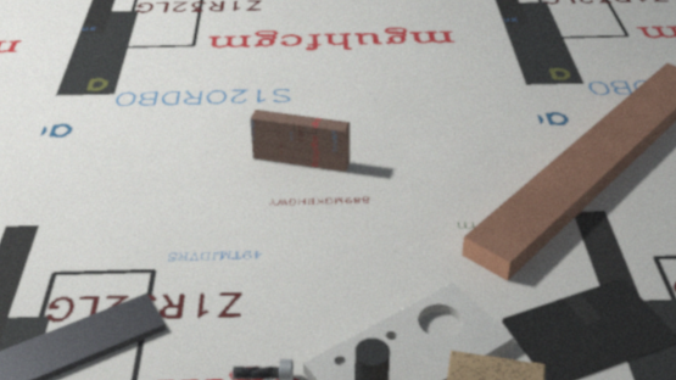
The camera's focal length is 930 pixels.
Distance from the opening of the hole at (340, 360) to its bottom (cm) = 0.4
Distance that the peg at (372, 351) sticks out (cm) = 3.0
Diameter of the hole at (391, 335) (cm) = 0.6
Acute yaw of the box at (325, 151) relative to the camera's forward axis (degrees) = 76
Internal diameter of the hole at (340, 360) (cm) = 0.7
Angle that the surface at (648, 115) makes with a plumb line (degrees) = 90
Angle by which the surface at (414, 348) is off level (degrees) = 0
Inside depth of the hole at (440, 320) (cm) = 0.7
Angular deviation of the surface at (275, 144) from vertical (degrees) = 0
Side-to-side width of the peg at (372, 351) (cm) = 1.8
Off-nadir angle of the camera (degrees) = 51
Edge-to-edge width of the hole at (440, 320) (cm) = 2.6
